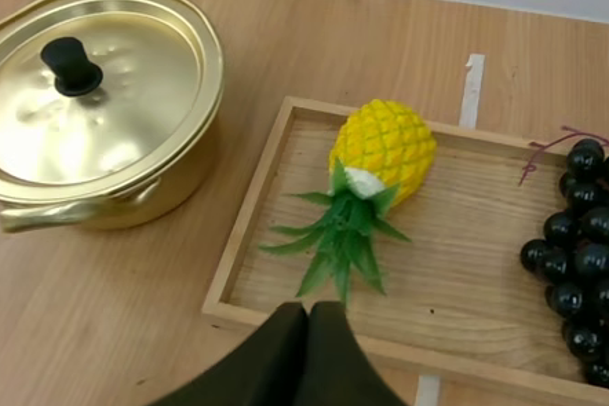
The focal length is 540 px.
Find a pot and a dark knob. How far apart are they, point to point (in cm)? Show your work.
Pot: pixel (75, 113), depth ≈ 30.5 cm
Dark knob: pixel (79, 76), depth ≈ 30.6 cm
Gap in the image plane ≈ 2.2 cm
Depth gap = 30.6 − 30.5 = 0.1 cm
Total distance = √(gap in the image plane² + depth gap²) = √(2.2² + 0.1²) = 2.2 cm
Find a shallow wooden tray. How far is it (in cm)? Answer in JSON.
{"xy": [465, 317], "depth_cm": 31.3}
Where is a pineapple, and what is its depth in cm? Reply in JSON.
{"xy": [382, 156], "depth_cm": 30.3}
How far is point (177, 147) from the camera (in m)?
0.296
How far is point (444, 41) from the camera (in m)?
0.436
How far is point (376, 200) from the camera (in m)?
0.297
